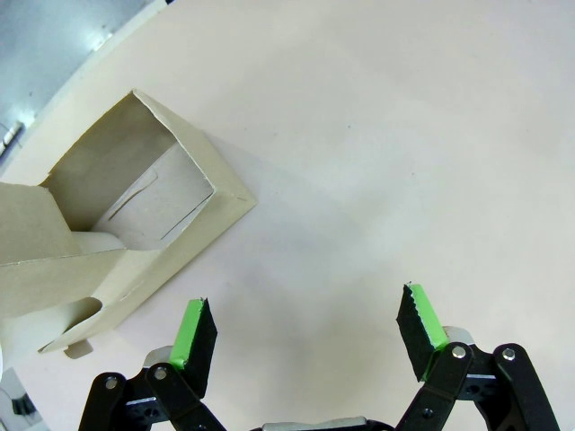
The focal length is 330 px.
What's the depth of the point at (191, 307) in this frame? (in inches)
About 4.8 in.
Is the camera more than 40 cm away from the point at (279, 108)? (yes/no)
No.
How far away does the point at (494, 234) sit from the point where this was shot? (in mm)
About 216 mm.
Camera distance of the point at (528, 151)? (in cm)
About 21.3 cm.
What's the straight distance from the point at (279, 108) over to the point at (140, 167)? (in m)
About 0.123 m.
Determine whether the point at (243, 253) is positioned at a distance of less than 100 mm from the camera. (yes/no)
No.
